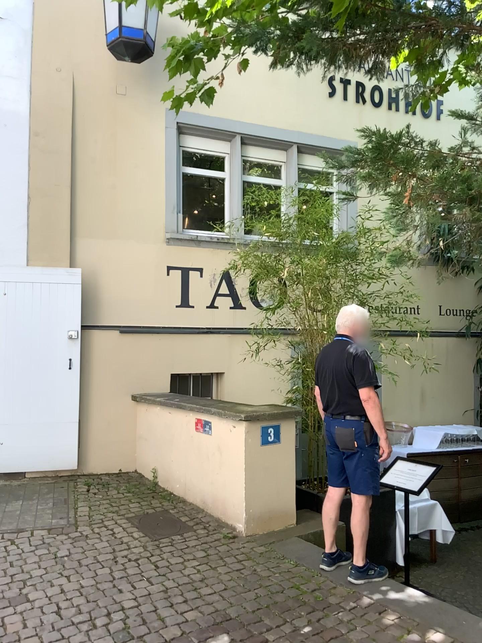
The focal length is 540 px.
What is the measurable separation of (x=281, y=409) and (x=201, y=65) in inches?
115

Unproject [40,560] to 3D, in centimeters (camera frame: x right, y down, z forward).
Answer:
(-137, 164, 365)

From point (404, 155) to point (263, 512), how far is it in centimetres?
304

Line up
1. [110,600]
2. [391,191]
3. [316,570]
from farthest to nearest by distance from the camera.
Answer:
[316,570]
[110,600]
[391,191]

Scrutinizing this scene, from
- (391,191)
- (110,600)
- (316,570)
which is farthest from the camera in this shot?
(316,570)

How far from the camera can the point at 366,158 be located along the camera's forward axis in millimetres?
2305

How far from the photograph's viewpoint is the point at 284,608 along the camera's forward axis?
9.91 ft

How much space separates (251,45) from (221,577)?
373 cm

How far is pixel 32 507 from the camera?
4637mm

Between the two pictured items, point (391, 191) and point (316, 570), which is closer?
point (391, 191)

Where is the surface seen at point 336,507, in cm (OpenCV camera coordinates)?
(63, 126, 359)

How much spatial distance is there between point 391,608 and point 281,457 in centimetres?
159

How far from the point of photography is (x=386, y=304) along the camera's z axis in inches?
197

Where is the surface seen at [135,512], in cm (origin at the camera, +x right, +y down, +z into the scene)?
(-91, 165, 458)

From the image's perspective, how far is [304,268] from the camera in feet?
16.1

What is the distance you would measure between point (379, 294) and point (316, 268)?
634 mm

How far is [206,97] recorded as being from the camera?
4473mm

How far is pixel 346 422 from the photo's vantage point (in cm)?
342

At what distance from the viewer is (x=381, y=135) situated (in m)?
2.20

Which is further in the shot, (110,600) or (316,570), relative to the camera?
(316,570)

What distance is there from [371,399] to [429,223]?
1.29 meters

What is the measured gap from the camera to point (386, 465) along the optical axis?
11.4 ft
